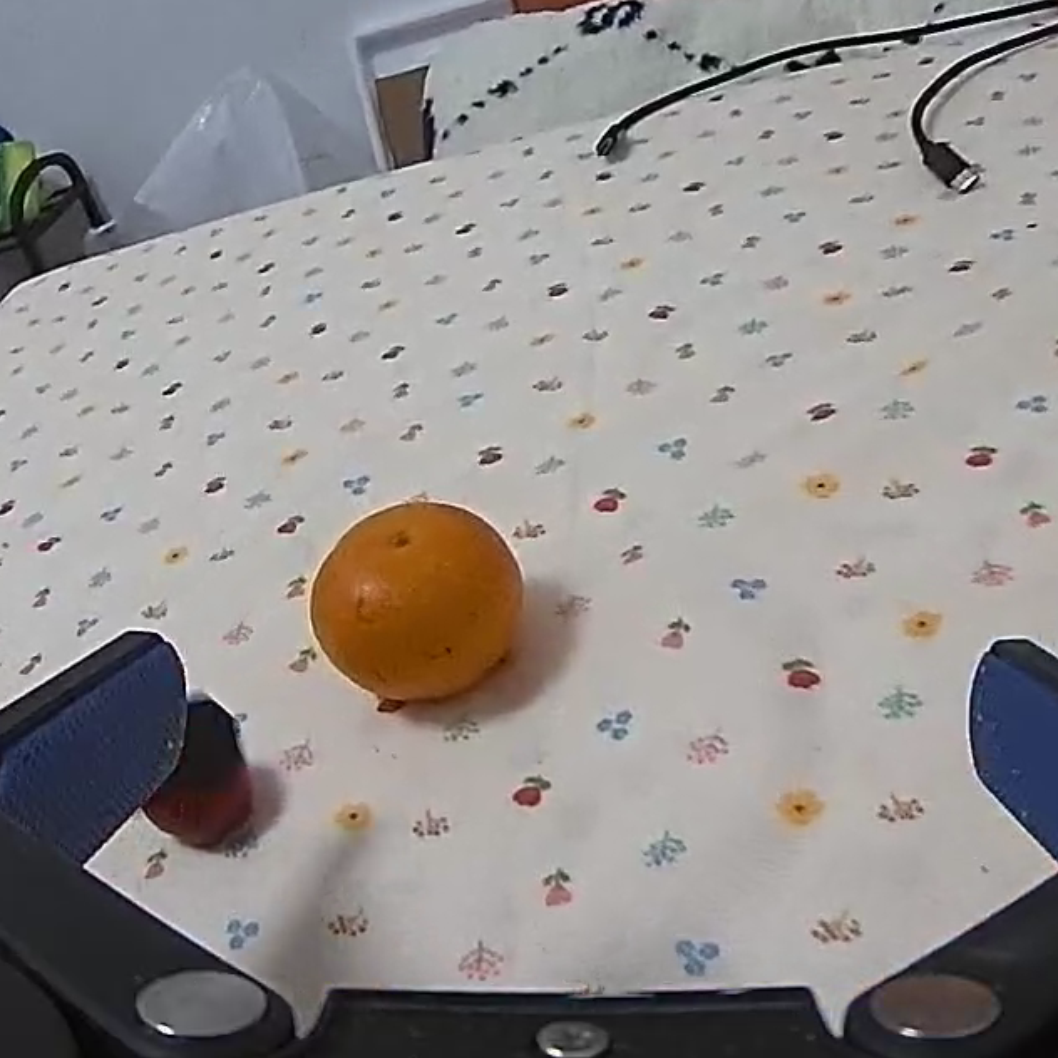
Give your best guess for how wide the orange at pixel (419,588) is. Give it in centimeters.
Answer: 4.3 cm
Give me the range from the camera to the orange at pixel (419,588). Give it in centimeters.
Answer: 24.3 cm
